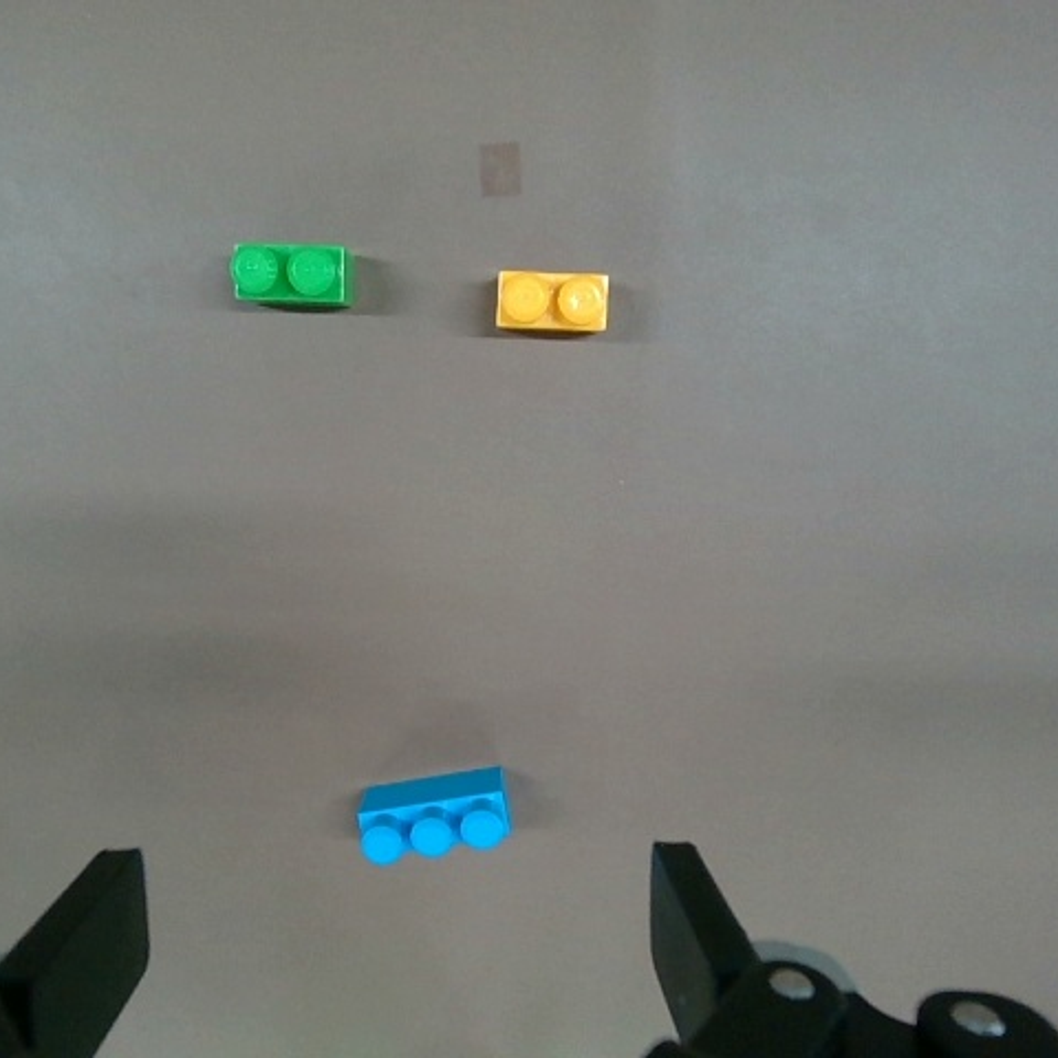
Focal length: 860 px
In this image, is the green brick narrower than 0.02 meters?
No
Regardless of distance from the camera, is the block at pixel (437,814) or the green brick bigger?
Looks like the block.
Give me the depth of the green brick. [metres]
Somewhere near 0.477 meters.
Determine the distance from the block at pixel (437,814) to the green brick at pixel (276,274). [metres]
It comes to 0.341 meters.
